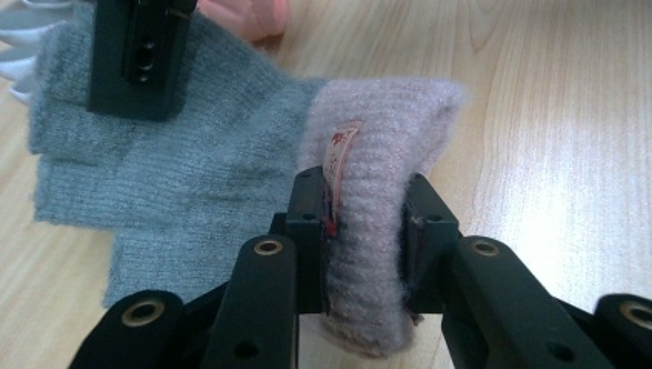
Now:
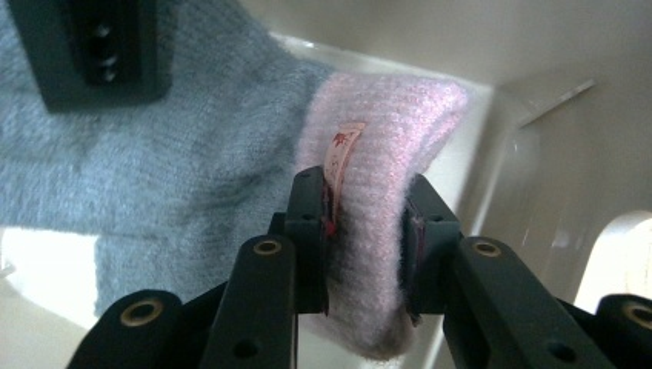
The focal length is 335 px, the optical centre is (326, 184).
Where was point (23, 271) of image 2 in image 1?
out of view
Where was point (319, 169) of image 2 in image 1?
moved
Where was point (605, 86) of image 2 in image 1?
out of view
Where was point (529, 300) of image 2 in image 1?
on the gripper
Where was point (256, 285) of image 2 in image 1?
on the gripper
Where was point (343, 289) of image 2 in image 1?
moved
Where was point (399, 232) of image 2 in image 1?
moved
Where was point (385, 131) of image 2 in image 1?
moved
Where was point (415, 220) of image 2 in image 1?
on the gripper
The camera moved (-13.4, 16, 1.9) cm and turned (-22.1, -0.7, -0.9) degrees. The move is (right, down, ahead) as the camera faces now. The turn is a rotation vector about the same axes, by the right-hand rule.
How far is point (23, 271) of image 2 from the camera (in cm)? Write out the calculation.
Match in image 1: out of view, so can't triangulate
Depth by eye ≈ 18.3 cm
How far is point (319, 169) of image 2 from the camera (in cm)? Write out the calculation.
Match in image 1: it moved, so can't triangulate
Depth by eye ≈ 10.0 cm
